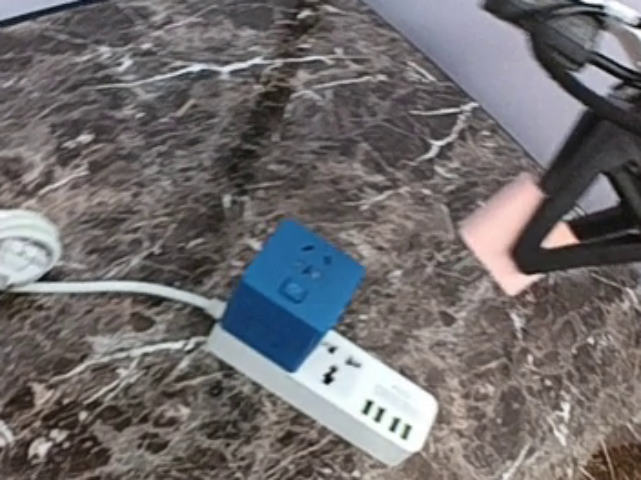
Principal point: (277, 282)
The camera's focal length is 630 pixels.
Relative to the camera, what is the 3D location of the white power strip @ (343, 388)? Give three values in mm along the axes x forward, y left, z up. (401, -42, -69)
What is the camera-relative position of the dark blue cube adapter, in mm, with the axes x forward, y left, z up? (354, -12, -2)
